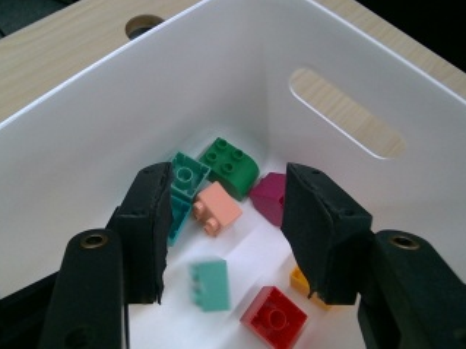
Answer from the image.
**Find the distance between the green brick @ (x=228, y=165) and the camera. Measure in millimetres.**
263 millimetres

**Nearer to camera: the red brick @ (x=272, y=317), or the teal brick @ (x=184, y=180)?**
the red brick

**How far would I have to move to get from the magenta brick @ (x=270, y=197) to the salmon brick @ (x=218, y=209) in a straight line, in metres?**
0.044 metres

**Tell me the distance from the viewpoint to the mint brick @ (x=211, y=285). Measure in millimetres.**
230 millimetres

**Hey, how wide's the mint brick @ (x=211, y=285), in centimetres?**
2.9 centimetres

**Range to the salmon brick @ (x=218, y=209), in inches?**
9.2 inches

